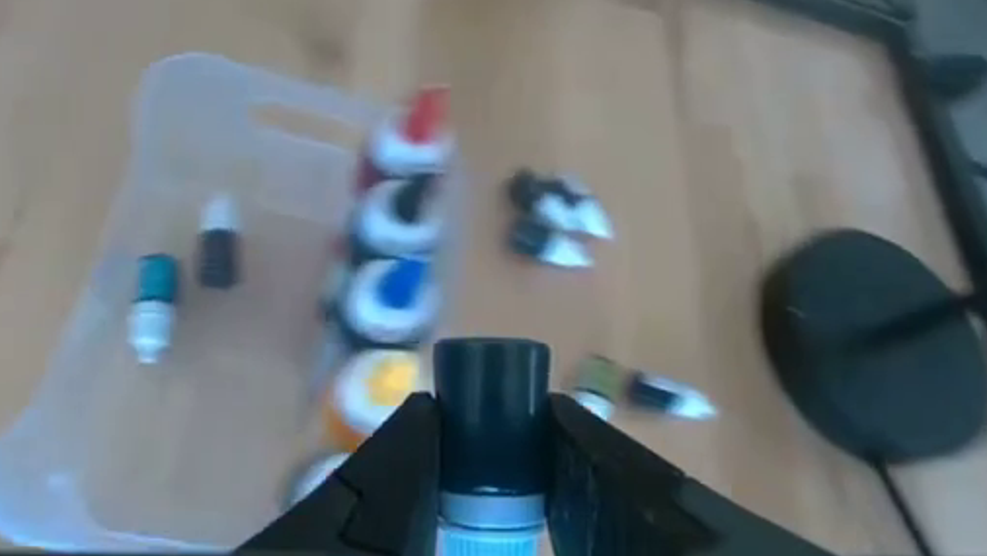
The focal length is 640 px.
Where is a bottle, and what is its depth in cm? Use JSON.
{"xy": [153, 313], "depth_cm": 27.4}
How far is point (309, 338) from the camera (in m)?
0.31
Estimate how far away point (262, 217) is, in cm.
32.7
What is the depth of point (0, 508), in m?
0.24
